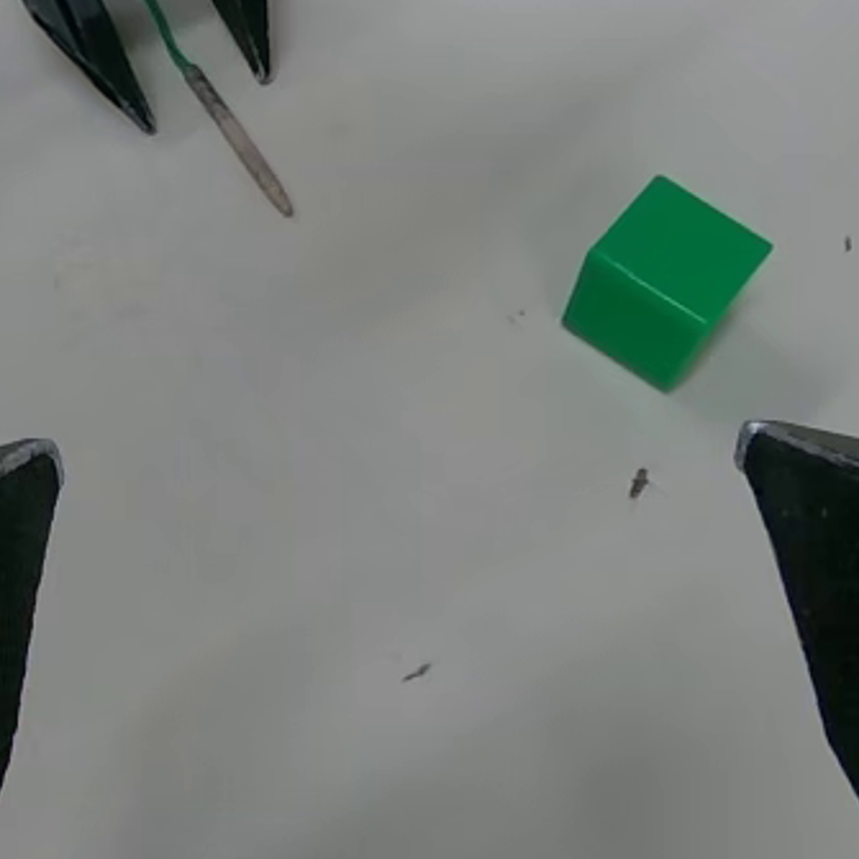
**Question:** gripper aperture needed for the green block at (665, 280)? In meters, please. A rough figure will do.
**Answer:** Around 0.03 m

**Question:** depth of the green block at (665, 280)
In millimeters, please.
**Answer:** Around 203 mm

